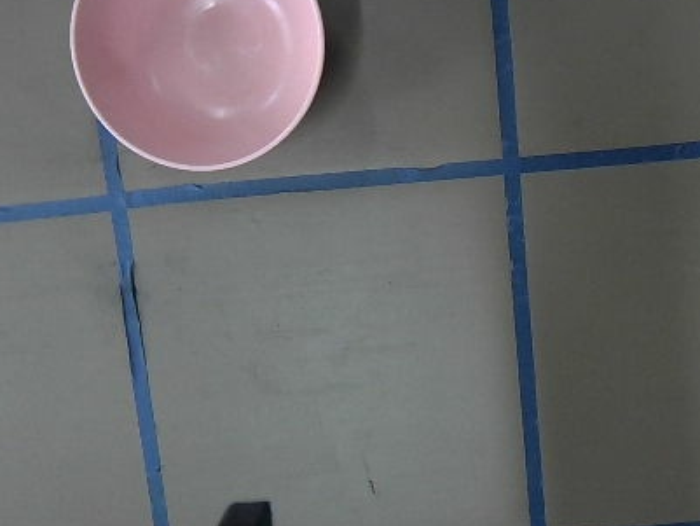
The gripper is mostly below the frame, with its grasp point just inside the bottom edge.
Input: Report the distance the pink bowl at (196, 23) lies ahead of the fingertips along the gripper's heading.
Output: 12.9 in
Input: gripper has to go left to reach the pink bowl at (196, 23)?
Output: yes
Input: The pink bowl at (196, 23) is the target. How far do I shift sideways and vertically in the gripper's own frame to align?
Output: left by 6.4 in, up by 5.6 in
